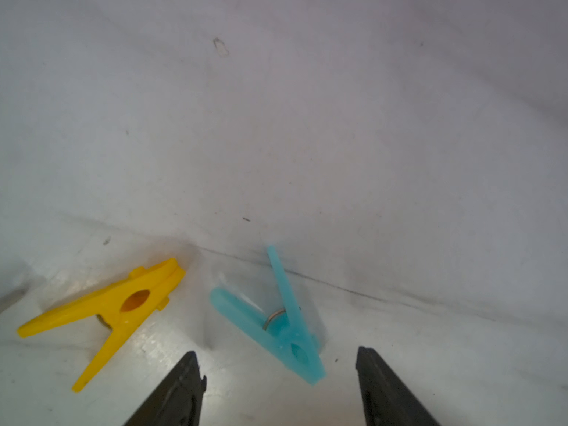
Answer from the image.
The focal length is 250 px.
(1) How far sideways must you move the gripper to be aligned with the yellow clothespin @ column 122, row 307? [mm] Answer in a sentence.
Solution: I need to move sideways to line up with the yellow clothespin @ column 122, row 307, and the move is 54 mm to the left.
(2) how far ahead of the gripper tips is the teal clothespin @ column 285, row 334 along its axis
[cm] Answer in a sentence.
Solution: Ignoring sideways offset, the teal clothespin @ column 285, row 334 is ahead of the fingertips along the gripper's axis by 0.9 cm.
